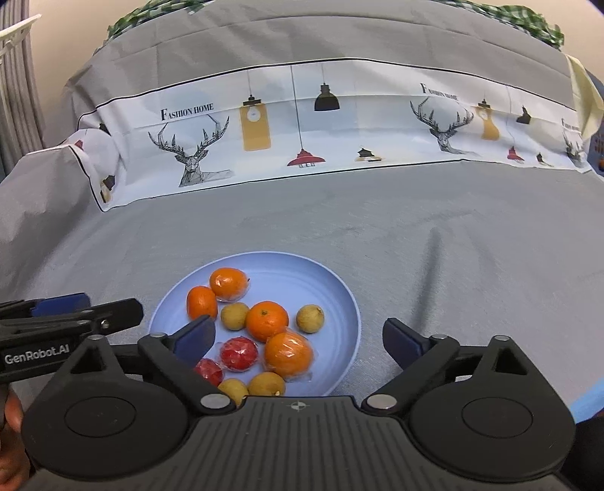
Give your best guess for how wide the small tan fruit located at <311, 317> is.
Answer: about 2.6 cm
Which is closer to where the photo was taken from, the small yellow-brown fruit located at <267, 382> or the light blue plate located at <290, 280>?
Answer: the small yellow-brown fruit
How far away does the small tan fruit located at <311, 317> sit from the point where this was shot?
Answer: about 24.9 cm
